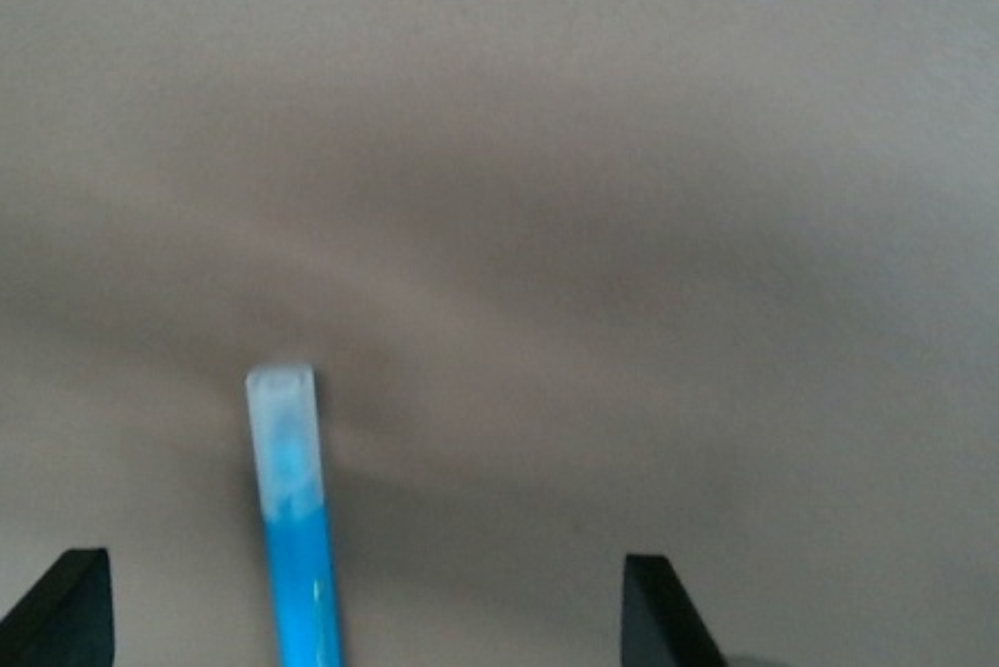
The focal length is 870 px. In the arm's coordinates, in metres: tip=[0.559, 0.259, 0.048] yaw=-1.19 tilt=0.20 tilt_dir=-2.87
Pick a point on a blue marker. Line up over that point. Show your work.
Blue marker: at (281, 389)
Spot straight below the gripper: (392, 439)
Error right in the picture ≈ -0.025 m
Error up in the picture ≈ 0.015 m
Picture right, in the arm's axes = (cos(yaw), sin(yaw)) = (cos(-1.19), sin(-1.19)) = (0.372, -0.928)
Picture up, in the arm's axes = (-sin(yaw), cos(yaw)) = (0.928, 0.372)
Move = error right × picture right + error up × picture up = -0.025 × (0.372, -0.928) + 0.015 × (0.928, 0.372) = (0.005, 0.029) m
Goal = tip + move = (0.559, 0.259) + (0.005, 0.029) = (0.564, 0.288) m
Distance to move = √(0.005² + 0.029²) = 0.029 m
Lined up before the move (within 0.02 m)? 0.029 ≥ 0.02, so no
